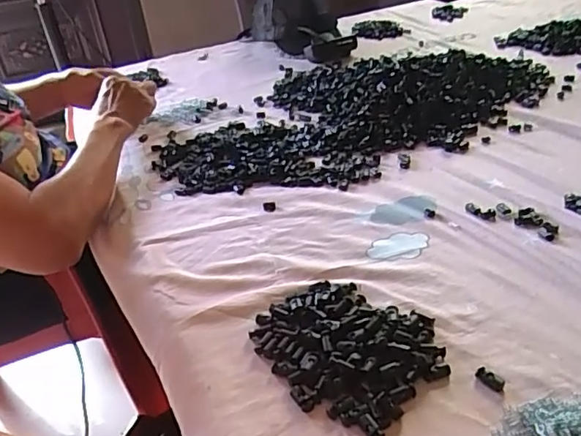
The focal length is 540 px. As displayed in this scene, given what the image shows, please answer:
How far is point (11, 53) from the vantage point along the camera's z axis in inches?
80.66

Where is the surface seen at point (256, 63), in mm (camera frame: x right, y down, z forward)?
(-70, -317, 1103)

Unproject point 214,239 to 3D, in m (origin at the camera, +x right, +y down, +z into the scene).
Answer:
(-0.084, 0.024, 0.592)

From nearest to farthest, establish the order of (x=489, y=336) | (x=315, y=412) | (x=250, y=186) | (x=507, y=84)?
(x=315, y=412), (x=489, y=336), (x=250, y=186), (x=507, y=84)

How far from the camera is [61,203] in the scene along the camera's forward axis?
60.0 cm

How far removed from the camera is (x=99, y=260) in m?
0.649

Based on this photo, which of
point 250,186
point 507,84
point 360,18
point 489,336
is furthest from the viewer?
point 360,18

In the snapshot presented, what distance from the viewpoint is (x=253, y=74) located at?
106.5 centimetres

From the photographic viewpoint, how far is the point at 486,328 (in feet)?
1.466

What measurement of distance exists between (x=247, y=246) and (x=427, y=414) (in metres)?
0.264

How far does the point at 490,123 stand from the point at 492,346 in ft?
1.354

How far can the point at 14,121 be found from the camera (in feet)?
2.349

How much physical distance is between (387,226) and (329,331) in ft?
0.584

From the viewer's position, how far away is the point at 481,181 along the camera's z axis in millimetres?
628

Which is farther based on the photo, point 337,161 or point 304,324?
point 337,161

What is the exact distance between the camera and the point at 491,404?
385mm

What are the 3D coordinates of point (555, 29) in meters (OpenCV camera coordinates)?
(0.484, -0.344, 0.983)

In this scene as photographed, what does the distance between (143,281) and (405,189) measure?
1.028ft

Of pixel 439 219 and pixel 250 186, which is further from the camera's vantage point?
pixel 250 186

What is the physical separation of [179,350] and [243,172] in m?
0.283

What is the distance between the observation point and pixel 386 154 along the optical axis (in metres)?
0.704

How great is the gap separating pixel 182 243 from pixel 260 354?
19.6 centimetres

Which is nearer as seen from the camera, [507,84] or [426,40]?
[507,84]
